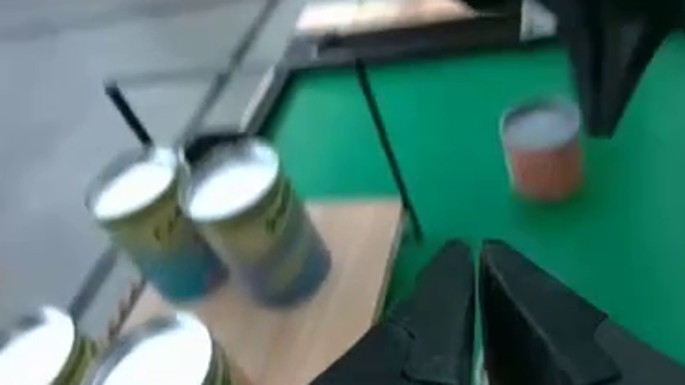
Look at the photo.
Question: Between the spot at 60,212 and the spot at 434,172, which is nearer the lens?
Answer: the spot at 434,172

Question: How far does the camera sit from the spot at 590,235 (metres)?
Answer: 0.44 m

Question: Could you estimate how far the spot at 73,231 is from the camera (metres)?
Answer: 2.16 m

